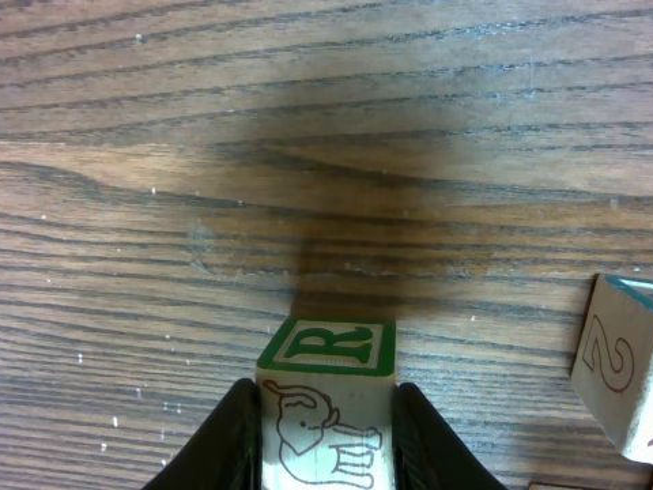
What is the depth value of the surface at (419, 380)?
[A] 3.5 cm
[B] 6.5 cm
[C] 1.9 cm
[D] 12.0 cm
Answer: [D]
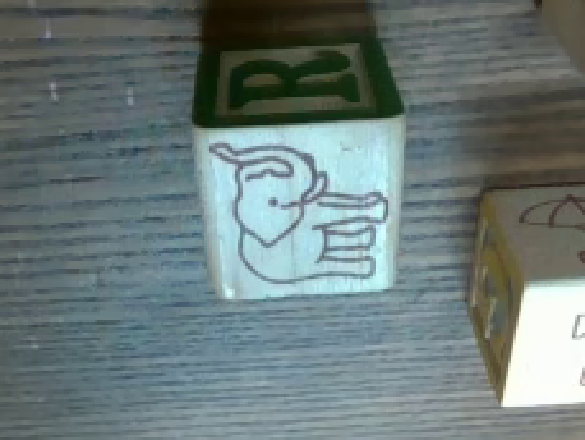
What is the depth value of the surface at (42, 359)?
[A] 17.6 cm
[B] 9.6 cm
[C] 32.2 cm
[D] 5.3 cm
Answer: [A]
